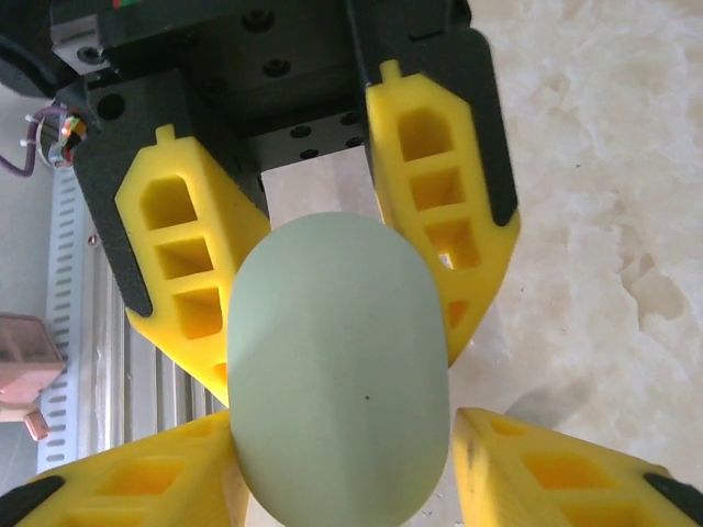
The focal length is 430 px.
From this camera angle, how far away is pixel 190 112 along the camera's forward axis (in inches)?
3.47

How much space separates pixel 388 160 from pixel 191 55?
4.8 centimetres

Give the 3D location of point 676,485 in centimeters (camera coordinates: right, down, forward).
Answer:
(4.6, 3.1, 6.1)

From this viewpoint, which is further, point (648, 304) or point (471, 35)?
point (648, 304)

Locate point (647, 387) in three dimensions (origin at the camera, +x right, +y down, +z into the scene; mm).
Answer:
(165, 66, 238)

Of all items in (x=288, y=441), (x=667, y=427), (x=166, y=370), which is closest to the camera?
(x=288, y=441)

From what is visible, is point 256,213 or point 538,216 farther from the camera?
point 538,216

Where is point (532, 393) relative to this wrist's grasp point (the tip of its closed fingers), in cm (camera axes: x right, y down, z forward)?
(10.6, 3.9, 16.0)

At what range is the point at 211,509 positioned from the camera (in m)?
0.067

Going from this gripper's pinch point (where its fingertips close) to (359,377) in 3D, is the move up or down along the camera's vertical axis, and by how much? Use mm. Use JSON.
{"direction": "up", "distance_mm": 17}

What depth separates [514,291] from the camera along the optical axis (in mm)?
269

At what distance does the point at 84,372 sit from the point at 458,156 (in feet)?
1.188

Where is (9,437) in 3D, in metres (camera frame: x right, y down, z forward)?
(-0.283, 0.140, 0.354)

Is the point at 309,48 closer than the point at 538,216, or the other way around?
the point at 309,48

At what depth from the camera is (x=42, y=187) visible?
41.0 cm

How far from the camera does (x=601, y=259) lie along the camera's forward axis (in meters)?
0.259

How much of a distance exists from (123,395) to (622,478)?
34.5cm

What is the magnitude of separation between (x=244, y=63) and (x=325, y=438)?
3.22 inches

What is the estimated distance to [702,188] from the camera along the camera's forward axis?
9.95 inches

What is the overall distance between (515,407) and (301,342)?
21.9 centimetres

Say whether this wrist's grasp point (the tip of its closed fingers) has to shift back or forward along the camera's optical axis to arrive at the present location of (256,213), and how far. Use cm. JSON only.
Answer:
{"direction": "forward", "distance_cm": 2.7}

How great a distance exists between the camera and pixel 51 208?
0.399 meters

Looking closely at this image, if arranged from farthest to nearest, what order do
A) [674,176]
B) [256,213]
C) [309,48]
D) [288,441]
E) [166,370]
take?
[166,370]
[674,176]
[256,213]
[309,48]
[288,441]

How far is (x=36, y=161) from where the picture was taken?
42.0 centimetres

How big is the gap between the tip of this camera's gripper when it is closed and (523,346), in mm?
197

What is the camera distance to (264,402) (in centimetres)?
7.5

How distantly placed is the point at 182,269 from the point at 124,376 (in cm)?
28.6
